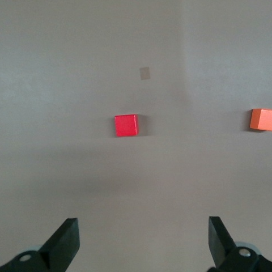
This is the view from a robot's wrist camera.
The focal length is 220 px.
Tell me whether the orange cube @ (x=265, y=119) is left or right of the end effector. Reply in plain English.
Right!
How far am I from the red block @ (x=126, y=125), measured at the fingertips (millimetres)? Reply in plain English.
It measures 374 millimeters.
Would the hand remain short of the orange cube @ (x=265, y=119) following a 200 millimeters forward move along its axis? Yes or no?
yes
